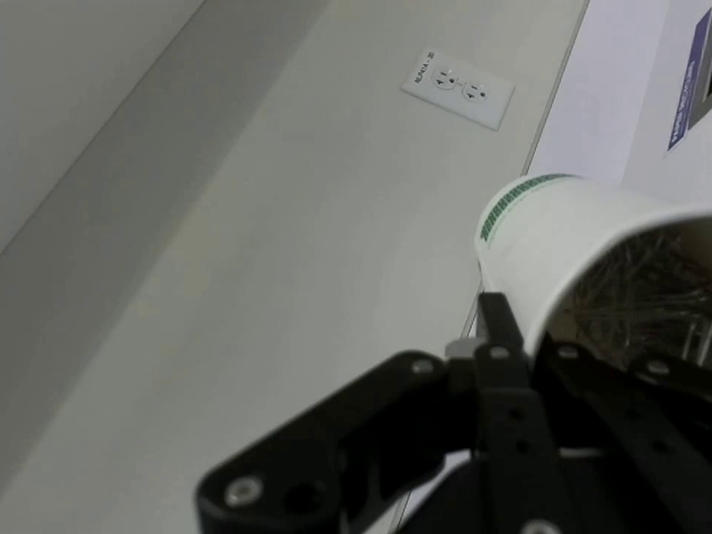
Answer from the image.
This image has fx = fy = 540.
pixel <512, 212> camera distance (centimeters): 19.9
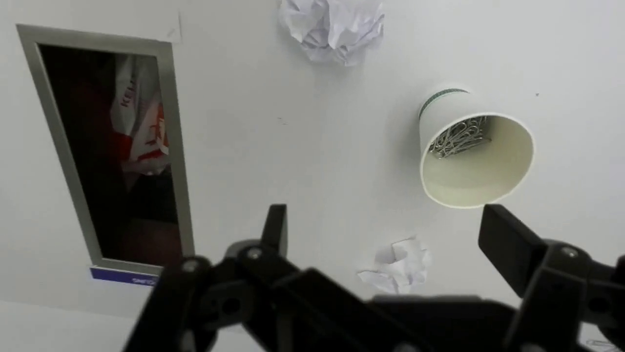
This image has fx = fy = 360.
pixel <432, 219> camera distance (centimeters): 44.9
